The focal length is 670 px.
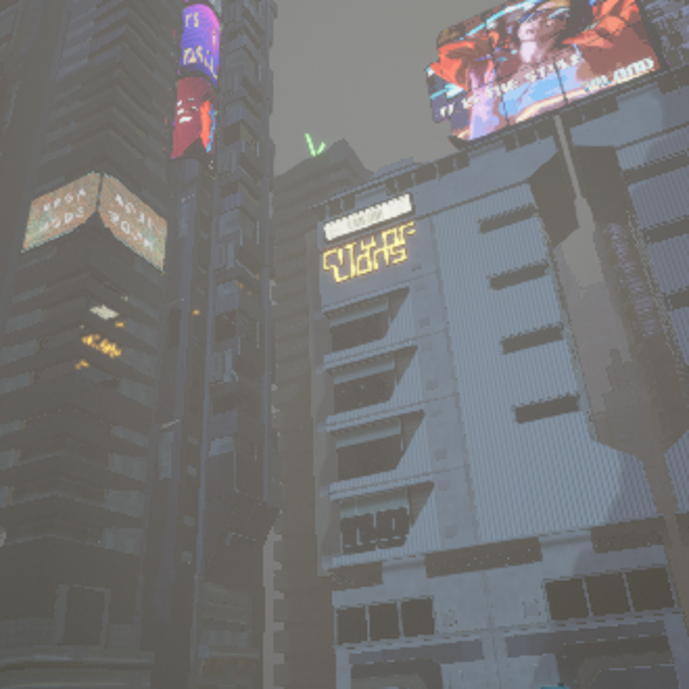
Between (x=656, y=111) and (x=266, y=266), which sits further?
(x=266, y=266)

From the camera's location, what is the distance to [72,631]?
141 feet

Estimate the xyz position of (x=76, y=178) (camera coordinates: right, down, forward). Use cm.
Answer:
(-2385, -1480, 6039)

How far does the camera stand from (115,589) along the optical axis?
47736mm

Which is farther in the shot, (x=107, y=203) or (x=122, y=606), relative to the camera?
(x=107, y=203)

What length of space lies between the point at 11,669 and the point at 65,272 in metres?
29.5

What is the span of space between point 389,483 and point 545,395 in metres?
14.0

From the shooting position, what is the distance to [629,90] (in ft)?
189

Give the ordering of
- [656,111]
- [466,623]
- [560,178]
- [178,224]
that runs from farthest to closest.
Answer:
[178,224] → [560,178] → [656,111] → [466,623]

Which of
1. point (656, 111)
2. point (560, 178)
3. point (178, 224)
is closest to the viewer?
point (656, 111)

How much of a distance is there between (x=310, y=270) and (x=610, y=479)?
122ft

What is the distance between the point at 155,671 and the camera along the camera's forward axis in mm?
46627

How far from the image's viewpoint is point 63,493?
153 feet

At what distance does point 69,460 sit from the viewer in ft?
154

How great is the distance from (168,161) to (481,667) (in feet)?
174

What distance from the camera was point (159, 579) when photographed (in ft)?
162

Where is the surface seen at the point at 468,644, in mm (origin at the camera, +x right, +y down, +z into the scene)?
(8584, 20562, 45400)

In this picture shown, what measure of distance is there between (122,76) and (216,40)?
62.1ft

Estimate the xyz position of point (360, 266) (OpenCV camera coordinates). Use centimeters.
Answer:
(157, -741, 6339)

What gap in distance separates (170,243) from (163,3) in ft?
104

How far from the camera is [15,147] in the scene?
63.2 metres

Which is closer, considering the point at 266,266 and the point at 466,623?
the point at 466,623

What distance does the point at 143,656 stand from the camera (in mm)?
46222
